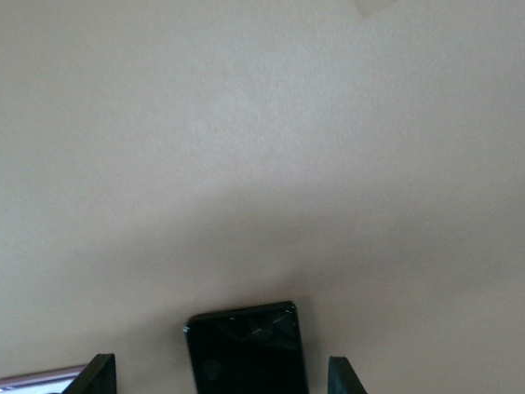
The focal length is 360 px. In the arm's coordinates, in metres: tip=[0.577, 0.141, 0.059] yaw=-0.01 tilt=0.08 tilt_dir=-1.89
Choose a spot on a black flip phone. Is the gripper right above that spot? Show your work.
Black flip phone: at (246, 351)
Spot straight below the gripper: (231, 311)
Gap right in the image ≈ 0.008 m
Gap up in the image ≈ -0.025 m
Image right, in the arm's axes = (cos(yaw), sin(yaw)) = (cos(-0.01), sin(-0.01)) = (1.000, -0.010)
Image up, in the arm's axes = (-sin(yaw), cos(yaw)) = (0.010, 1.000)
Move = gap right × image right + gap up × image up = 0.008 × (1.000, -0.010) + (-0.025) × (0.010, 1.000) = (0.008, -0.025) m
Goal = tip + move = (0.577, 0.141) + (0.008, -0.025) = (0.585, 0.116) m
Distance to move = √(0.008² + (-0.025)²) = 0.026 m
Lined up (within 0.02 m)? 0.026 ≥ 0.02, so no
